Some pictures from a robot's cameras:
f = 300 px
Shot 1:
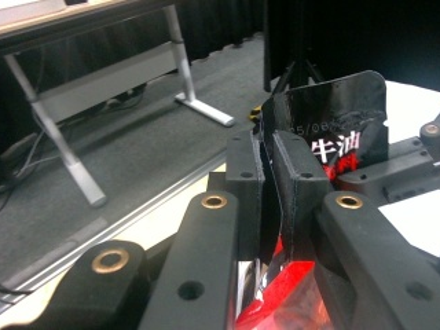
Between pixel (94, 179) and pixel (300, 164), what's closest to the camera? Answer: pixel (300, 164)
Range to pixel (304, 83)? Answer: 4.9 ft
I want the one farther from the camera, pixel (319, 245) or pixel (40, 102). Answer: pixel (40, 102)
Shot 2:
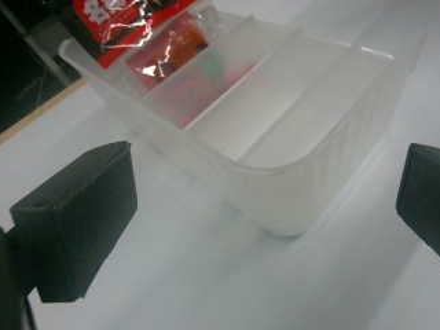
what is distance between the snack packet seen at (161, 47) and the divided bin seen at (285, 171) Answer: 0.6 ft
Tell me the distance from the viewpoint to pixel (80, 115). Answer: 1.2 ft
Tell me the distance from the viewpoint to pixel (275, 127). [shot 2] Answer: 0.8 ft
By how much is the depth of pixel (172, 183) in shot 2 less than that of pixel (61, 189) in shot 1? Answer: 4.0 ft
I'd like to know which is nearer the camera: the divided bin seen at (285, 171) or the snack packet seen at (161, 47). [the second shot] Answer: the divided bin
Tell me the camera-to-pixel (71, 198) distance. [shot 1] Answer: 4.6 ft
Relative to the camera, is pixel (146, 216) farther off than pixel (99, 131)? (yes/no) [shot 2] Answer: no
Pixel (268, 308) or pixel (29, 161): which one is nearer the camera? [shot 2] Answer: pixel (268, 308)
